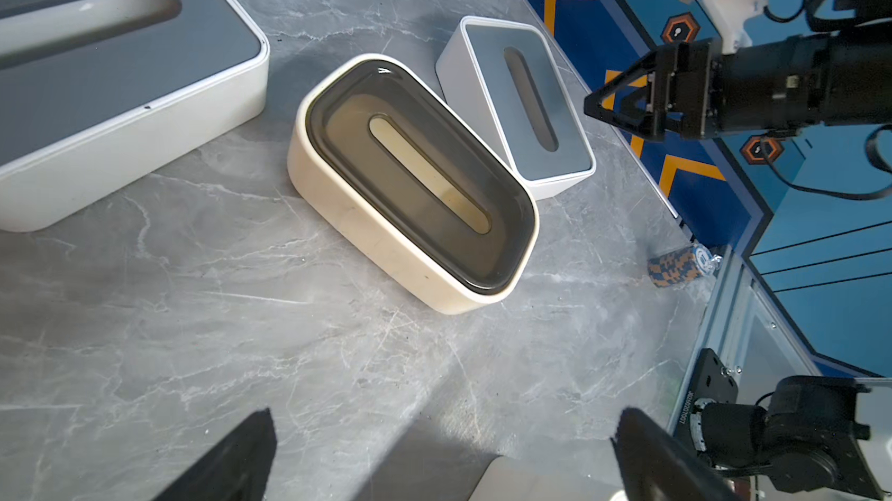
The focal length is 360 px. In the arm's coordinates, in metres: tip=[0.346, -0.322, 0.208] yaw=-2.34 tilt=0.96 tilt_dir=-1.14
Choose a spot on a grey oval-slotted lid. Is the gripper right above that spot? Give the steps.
Grey oval-slotted lid: at (376, 92)
Spot straight below the gripper: (325, 406)
Gap right in the image ≈ -0.001 m
Gap up in the image ≈ 0.207 m
Image right, in the arm's axes = (cos(yaw), sin(yaw)) = (cos(-2.34), sin(-2.34)) = (-0.696, -0.718)
Image up, in the arm's axes = (-sin(yaw), cos(yaw)) = (0.718, -0.696)
Move = gap right × image right + gap up × image up = -0.001 × (-0.696, -0.718) + 0.207 × (0.718, -0.696) = (0.149, -0.143) m
New position = tip + move = (0.346, -0.322) + (0.149, -0.143) = (0.495, -0.465) m
Distance to move = √(0.149² + (-0.143)²) = 0.207 m
Lined up (within 0.02 m)? 0.207 ≥ 0.02, so no
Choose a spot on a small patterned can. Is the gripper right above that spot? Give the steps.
Small patterned can: at (687, 263)
Spot straight below the gripper: (325, 406)
Gap right in the image ≈ 0.400 m
Gap up in the image ≈ 0.141 m
Image right, in the arm's axes = (cos(yaw), sin(yaw)) = (cos(-2.34), sin(-2.34)) = (-0.696, -0.718)
Image up, in the arm's axes = (-sin(yaw), cos(yaw)) = (0.718, -0.696)
Move = gap right × image right + gap up × image up = 0.400 × (-0.696, -0.718) + 0.141 × (0.718, -0.696) = (-0.177, -0.385) m
New position = tip + move = (0.346, -0.322) + (-0.177, -0.385) = (0.169, -0.707) m
Distance to move = √((-0.177)² + (-0.385)²) = 0.424 m
Lined up (within 0.02 m)? 0.424 ≥ 0.02, so no
